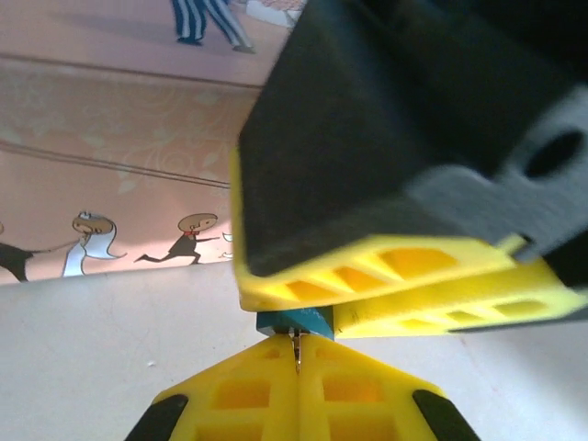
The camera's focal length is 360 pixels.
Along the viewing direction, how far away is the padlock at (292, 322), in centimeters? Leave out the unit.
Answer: 8.4
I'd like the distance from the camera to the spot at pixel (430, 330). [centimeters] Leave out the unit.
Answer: 8.7
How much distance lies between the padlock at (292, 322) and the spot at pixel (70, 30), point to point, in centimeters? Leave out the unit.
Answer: 8.2
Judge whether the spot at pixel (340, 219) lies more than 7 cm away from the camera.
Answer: No
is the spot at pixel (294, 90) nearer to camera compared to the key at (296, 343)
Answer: Yes
